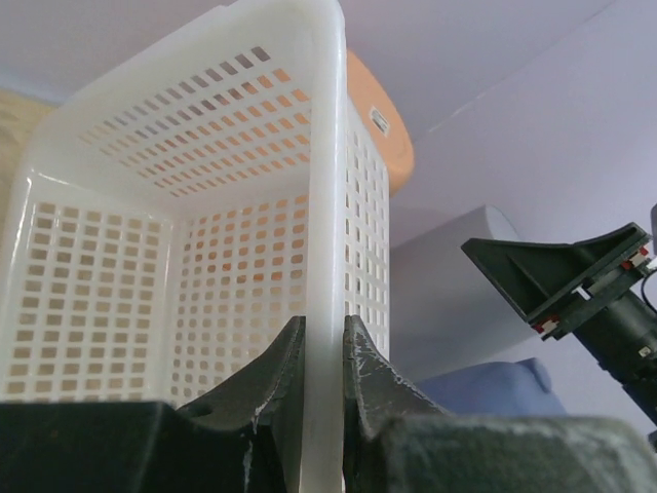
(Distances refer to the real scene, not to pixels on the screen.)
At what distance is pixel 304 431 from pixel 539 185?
0.72 metres

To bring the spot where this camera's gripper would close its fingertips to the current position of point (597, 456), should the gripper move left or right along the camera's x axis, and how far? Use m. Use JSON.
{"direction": "right", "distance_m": 0.019}

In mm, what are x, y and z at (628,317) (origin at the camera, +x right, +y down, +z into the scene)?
(217, 52, 306)

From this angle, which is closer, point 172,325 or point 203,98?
point 203,98

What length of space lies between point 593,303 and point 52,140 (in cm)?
35.3

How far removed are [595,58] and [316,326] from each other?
778mm

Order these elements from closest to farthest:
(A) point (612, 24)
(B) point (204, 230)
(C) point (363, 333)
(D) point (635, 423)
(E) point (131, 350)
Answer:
(C) point (363, 333), (E) point (131, 350), (B) point (204, 230), (D) point (635, 423), (A) point (612, 24)

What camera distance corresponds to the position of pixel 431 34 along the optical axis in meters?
0.62

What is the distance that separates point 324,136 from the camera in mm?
143

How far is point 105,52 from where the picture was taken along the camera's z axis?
478 millimetres

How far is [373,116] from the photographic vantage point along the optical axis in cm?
50.3

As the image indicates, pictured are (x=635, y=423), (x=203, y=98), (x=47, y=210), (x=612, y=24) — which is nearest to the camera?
(x=203, y=98)

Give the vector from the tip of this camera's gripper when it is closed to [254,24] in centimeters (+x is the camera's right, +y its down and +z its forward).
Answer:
(-2.9, -10.9, 2.0)

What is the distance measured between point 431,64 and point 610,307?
0.49 m

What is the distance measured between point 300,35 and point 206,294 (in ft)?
0.54

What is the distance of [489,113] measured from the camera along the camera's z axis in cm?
78.4

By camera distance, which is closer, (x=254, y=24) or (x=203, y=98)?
(x=254, y=24)

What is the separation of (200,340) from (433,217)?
2.098 feet

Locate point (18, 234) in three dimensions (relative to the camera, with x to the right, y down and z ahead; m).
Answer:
(-0.156, -0.006, 0.230)

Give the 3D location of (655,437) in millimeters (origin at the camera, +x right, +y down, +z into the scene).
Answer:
(247, 144, 317)

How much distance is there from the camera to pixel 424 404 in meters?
0.08

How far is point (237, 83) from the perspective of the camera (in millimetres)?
194

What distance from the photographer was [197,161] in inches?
9.58

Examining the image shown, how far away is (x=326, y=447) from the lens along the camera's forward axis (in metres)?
0.12

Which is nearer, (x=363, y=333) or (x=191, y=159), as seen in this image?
(x=363, y=333)

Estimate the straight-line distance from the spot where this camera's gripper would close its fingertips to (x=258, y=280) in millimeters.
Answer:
114

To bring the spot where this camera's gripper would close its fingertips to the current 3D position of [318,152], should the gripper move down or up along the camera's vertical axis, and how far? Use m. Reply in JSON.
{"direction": "up", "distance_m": 0.055}
